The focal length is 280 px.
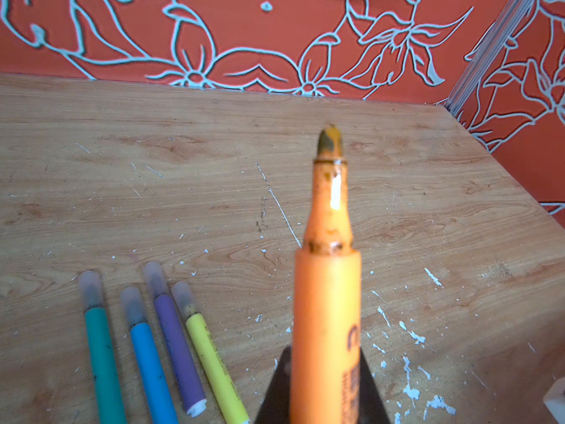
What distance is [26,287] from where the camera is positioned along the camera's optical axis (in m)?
0.281

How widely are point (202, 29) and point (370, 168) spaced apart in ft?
1.196

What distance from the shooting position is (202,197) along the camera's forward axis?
1.238 feet

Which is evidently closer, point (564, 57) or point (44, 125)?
point (44, 125)

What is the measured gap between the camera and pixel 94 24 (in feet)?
1.482

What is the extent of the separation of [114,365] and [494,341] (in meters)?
0.401

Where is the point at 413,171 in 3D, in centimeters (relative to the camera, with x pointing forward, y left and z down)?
(50.7, -24.9, -7.1)

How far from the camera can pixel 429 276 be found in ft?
1.205

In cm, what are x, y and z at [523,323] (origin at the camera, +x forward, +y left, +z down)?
(34.8, -32.2, 13.9)

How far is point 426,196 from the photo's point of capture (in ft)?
1.544

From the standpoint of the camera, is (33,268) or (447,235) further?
(447,235)

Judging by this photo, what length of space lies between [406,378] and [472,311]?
140mm

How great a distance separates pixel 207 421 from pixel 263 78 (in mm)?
531

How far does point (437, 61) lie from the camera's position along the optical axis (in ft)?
2.157

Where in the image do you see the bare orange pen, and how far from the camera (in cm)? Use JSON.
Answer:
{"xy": [325, 298], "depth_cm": 5.8}

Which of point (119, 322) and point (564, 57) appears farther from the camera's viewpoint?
point (564, 57)

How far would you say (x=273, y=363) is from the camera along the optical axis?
0.904 feet

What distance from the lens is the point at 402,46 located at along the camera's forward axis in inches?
23.72
